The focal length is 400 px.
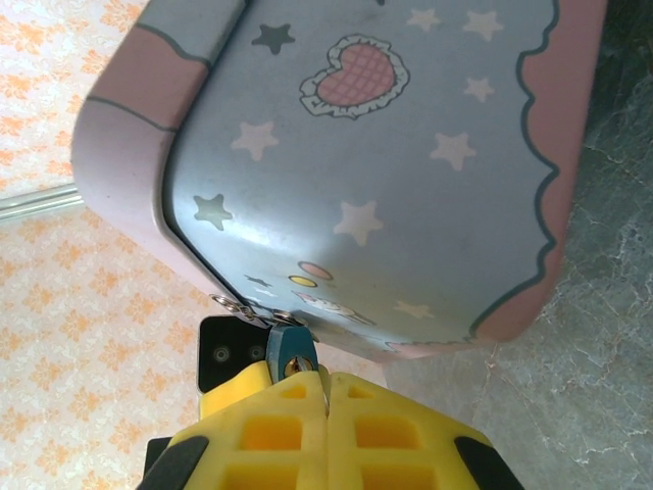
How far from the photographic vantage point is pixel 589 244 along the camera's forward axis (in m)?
0.139

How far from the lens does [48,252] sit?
77.9 centimetres

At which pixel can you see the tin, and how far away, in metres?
[388, 153], 0.063 metres

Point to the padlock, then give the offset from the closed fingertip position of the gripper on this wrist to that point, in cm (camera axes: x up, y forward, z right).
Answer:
(287, 346), offset (0.5, 2.0, -1.3)

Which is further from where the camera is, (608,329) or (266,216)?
(608,329)

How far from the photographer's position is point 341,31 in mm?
70

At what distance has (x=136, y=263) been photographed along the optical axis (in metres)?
0.780

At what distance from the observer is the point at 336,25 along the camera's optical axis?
0.071 m

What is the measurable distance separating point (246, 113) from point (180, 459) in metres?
0.055

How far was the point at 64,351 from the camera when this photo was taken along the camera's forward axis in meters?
0.731

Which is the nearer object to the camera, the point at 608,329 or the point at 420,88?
the point at 420,88

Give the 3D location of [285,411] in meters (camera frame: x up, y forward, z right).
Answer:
(-0.031, 0.072, -0.008)

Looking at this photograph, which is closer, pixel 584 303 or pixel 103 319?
pixel 584 303

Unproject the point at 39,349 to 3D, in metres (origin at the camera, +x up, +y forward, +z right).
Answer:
(-0.200, 0.730, -0.539)

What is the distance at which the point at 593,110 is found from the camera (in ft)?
0.404

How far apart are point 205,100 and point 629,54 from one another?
0.113 meters

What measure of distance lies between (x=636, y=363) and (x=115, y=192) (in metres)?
0.162

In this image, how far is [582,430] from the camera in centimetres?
17.1

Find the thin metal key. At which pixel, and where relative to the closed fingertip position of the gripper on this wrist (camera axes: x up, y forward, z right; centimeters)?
[323, 388], offset (0.5, -1.2, -0.2)

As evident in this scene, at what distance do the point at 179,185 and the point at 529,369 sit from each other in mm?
199
